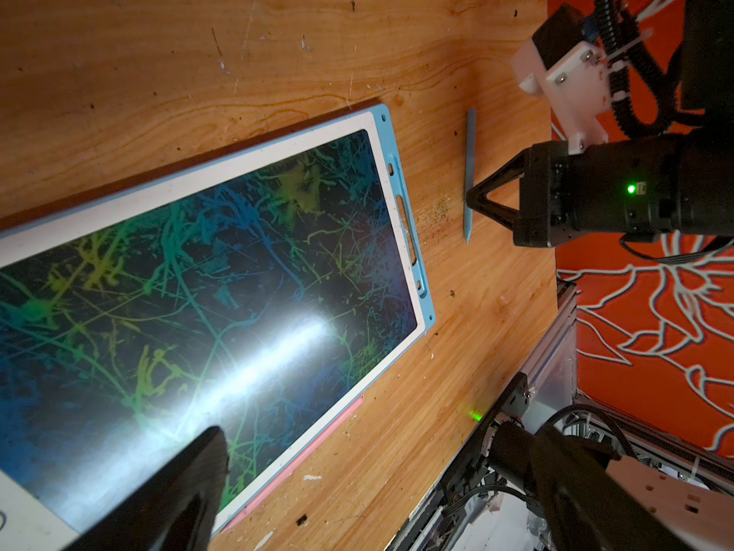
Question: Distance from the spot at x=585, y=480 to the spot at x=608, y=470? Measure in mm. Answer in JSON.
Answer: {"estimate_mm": 347}

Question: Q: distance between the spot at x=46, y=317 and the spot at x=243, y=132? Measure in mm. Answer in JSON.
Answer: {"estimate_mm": 119}

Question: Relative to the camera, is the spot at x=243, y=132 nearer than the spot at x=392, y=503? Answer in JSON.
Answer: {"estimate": true}

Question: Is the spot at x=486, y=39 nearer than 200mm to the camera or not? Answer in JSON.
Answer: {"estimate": false}

